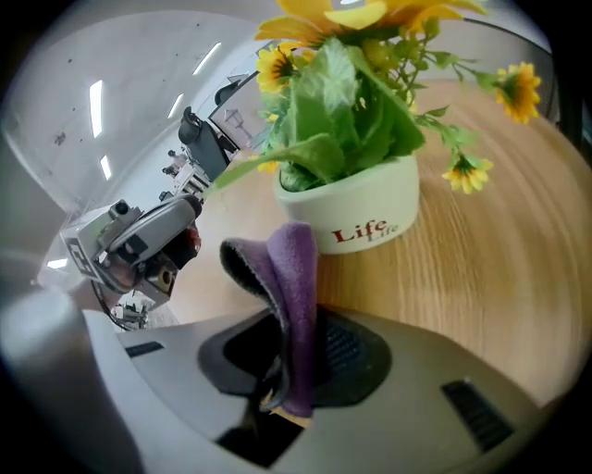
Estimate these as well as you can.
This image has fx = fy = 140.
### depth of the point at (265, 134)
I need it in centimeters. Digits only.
39.5

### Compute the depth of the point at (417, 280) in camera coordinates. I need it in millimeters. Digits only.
87

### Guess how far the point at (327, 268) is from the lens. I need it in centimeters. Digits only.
13.3

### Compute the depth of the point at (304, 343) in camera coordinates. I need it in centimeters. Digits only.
7.9

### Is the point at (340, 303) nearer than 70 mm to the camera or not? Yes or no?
no

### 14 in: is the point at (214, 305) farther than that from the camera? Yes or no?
no

